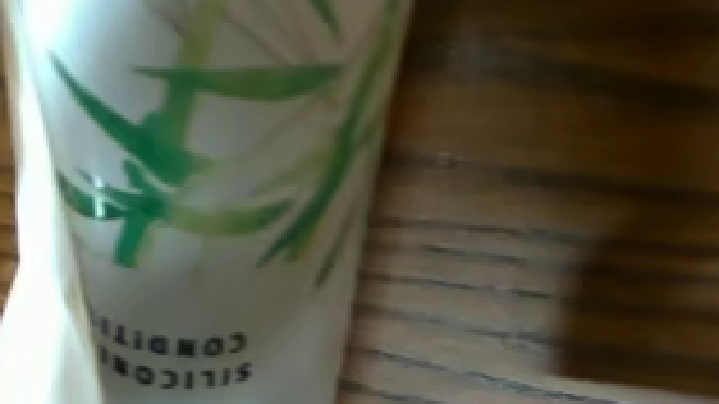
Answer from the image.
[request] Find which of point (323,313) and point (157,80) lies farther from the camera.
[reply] Point (323,313) is the farther one.
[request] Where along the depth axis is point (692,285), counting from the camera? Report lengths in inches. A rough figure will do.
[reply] The camera is 4 inches from point (692,285).
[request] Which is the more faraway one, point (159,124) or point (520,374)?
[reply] My answer is point (520,374).
